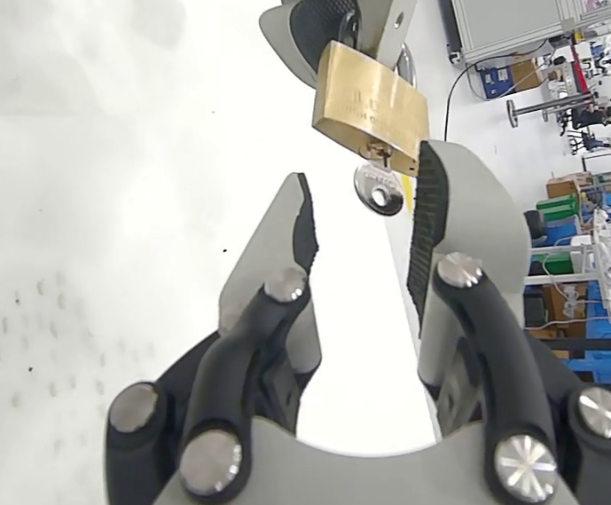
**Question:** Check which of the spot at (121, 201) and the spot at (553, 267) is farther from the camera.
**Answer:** spot at (553, 267)

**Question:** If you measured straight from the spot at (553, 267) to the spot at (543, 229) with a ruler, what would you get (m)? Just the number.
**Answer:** 1.218

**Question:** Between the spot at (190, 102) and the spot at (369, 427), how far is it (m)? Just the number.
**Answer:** 0.369

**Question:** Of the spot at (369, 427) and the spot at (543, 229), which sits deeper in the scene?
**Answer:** spot at (543, 229)

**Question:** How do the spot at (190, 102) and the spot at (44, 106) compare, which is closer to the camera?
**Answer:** spot at (44, 106)

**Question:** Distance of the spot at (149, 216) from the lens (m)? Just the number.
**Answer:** 0.294

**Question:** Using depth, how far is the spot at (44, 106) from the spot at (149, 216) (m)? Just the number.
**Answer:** 0.090

